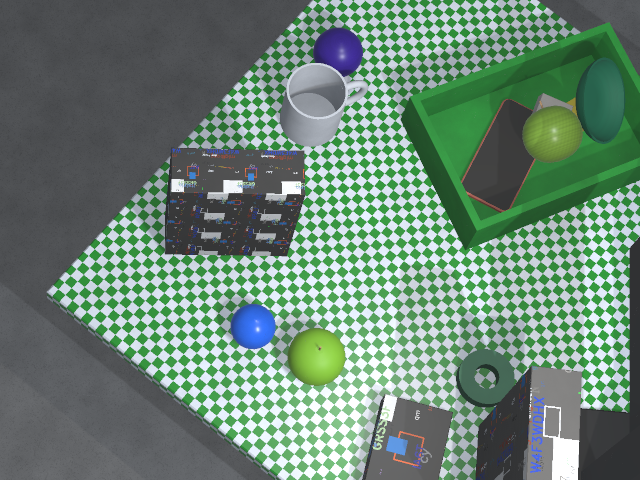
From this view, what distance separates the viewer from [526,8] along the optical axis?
2.34 m

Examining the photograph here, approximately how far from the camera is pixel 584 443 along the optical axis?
6.977 feet

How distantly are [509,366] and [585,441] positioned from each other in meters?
0.13

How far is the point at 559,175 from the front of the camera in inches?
88.83

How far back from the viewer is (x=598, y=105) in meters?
2.23

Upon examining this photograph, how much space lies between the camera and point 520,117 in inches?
89.35

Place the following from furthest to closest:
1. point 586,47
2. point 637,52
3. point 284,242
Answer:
point 637,52 → point 586,47 → point 284,242

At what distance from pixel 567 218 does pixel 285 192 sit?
45.9 centimetres

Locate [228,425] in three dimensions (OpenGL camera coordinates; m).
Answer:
(-0.113, -0.230, -2.091)

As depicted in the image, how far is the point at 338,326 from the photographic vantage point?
2.15 m

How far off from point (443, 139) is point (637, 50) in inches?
37.56

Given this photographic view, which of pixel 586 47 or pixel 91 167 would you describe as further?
pixel 91 167

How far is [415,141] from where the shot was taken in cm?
223.4

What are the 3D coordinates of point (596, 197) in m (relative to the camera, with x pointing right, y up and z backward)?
(0.369, 0.057, -2.254)

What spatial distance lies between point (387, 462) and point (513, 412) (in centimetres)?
20.6

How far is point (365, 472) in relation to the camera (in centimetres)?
206.6

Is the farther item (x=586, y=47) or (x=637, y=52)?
(x=637, y=52)

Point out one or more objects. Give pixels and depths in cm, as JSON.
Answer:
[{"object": "box", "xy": [233, 201], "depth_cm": 198.4}, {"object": "phone", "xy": [500, 159], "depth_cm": 224.5}]
